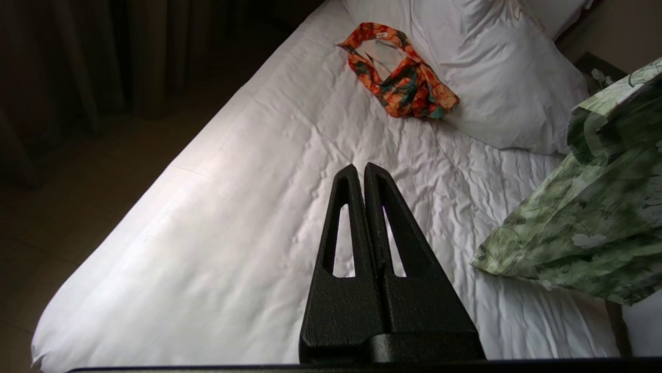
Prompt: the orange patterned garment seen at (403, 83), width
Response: 202 mm.

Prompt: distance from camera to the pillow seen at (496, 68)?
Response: 1064 mm.

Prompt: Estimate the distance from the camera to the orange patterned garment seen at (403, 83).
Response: 1053 mm.

